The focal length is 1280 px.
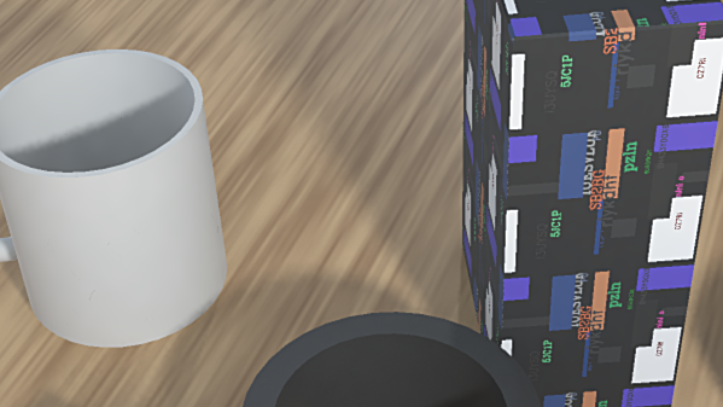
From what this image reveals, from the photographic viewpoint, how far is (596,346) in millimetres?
445

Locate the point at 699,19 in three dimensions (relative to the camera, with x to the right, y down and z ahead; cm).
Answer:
(9.5, -5.2, 36.6)

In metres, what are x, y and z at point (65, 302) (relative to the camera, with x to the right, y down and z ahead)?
(-0.116, 0.039, 0.498)

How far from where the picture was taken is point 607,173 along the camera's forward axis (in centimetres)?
39.7

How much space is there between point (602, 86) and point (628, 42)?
16 mm

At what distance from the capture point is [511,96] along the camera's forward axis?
376 mm

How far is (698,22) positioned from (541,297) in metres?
0.11

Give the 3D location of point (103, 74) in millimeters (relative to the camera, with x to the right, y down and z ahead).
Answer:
(-107, -54, 524)

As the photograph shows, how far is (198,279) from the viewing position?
0.51 m

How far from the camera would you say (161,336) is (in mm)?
511

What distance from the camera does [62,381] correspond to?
496 millimetres

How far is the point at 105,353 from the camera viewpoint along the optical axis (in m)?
0.51

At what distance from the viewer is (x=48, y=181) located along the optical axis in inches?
17.99

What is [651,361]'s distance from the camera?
45.1 centimetres
